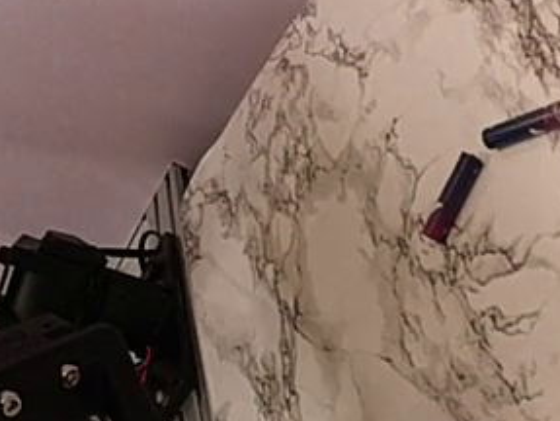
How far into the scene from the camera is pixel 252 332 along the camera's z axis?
1.419 feet

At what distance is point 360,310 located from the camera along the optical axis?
0.340 metres

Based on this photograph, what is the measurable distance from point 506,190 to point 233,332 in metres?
0.239

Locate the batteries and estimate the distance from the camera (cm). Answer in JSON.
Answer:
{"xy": [527, 129], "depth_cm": 27.3}

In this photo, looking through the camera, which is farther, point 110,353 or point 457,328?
point 457,328

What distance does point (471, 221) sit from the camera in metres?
0.291

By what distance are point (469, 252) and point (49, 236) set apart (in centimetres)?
33.0

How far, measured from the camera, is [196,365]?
0.490 meters

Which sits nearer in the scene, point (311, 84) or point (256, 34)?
point (311, 84)

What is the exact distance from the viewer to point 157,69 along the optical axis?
0.667 metres

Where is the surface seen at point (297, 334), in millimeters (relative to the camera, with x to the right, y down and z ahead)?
(10, 71, 383)

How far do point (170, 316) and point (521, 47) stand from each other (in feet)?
1.144

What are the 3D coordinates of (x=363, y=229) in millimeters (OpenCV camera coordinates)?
(46, 10, 365)

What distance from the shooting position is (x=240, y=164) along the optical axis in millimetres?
558

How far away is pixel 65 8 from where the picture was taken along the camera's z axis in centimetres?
61.7

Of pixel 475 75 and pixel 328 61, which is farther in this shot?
pixel 328 61

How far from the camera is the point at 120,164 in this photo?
2.369ft
